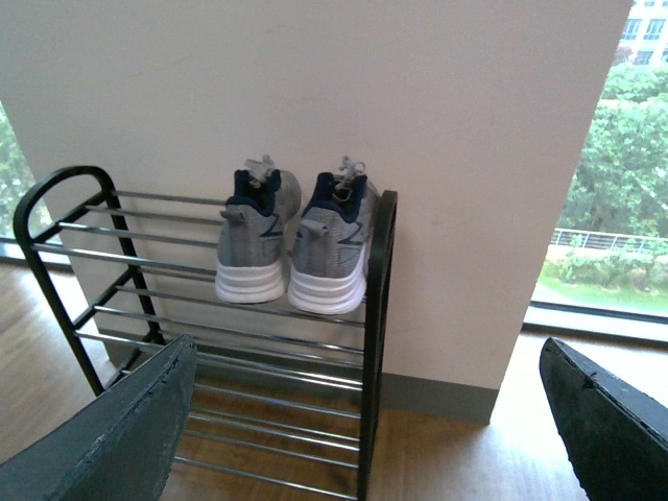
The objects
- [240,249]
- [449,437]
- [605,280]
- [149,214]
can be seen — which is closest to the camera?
[240,249]

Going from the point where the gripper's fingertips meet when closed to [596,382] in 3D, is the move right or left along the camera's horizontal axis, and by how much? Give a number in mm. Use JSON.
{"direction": "right", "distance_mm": 44}

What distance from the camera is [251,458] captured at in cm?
84.8

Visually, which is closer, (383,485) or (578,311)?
(383,485)

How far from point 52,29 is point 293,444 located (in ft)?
2.740

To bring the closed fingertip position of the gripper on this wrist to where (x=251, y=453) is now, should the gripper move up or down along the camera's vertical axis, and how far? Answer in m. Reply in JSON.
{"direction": "down", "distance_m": 0.388}

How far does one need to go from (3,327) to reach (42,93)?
0.899m

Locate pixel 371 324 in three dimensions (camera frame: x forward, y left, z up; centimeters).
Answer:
(45.3, -4.0, -7.5)

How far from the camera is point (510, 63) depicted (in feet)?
1.684

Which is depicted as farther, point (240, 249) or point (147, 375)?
point (240, 249)

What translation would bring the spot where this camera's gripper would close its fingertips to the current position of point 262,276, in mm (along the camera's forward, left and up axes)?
(345, 84, 0)

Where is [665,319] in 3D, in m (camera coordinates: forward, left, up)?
(1.195, -0.962, -0.187)

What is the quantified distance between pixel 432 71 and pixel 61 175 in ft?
1.709

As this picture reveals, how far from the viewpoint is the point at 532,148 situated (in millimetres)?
568

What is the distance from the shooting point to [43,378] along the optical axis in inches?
41.04

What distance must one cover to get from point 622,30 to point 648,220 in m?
0.728

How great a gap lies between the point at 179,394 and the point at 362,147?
1.815ft

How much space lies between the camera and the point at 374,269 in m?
0.417

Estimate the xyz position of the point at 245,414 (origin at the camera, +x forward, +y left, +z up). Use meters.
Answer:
(0.933, 0.199, -0.359)

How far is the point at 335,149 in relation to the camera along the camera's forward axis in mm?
612

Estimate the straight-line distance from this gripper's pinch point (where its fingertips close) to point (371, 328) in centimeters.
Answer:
36.3

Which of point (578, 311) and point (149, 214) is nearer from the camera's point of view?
point (149, 214)

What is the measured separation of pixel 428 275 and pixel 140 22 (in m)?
0.567

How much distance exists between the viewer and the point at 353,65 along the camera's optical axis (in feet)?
1.785

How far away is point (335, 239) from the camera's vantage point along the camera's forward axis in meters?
0.411

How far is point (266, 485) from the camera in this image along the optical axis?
2.630ft

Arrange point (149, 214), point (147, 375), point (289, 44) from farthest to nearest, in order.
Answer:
point (149, 214) → point (289, 44) → point (147, 375)
